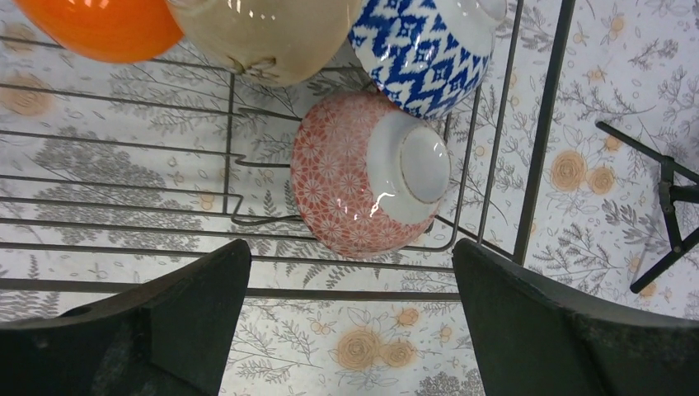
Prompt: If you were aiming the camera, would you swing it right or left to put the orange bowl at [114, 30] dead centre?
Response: left

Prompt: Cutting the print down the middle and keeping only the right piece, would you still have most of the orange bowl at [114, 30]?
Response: no

